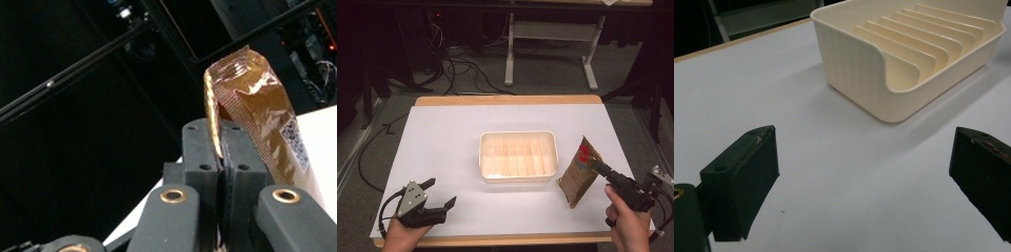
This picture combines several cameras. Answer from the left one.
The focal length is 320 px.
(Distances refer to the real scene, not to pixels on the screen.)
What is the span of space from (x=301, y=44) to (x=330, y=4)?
0.275 metres

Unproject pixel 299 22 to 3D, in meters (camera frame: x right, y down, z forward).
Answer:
(0.817, -0.643, 1.941)

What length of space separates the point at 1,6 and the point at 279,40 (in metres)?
1.272

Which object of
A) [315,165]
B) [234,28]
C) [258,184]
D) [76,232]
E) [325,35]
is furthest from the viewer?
[325,35]

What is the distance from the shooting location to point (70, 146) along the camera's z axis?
1.359 meters

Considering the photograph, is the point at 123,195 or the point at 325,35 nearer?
the point at 123,195

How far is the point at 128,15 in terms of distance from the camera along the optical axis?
1548mm

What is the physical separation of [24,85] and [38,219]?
0.533 m

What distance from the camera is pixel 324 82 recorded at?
1.907m

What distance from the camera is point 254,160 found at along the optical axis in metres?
0.082

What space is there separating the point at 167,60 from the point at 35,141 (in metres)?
0.772

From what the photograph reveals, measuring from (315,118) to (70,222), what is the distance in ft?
3.539

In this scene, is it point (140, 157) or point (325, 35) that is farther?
point (325, 35)

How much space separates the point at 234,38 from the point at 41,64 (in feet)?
2.942

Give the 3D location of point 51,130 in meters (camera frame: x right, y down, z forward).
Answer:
(-0.479, 0.019, 1.329)

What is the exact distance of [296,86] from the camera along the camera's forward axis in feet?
5.538

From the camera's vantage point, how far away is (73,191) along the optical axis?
52.37 inches

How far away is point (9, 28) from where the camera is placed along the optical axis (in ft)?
4.299

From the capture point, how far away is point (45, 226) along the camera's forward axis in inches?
48.98

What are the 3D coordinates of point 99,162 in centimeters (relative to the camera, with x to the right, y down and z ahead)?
(-30.1, 16.2, 141.7)

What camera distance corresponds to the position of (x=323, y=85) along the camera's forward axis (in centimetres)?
189.7

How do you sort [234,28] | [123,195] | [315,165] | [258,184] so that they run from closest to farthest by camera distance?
[258,184]
[315,165]
[123,195]
[234,28]

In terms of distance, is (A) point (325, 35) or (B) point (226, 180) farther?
(A) point (325, 35)
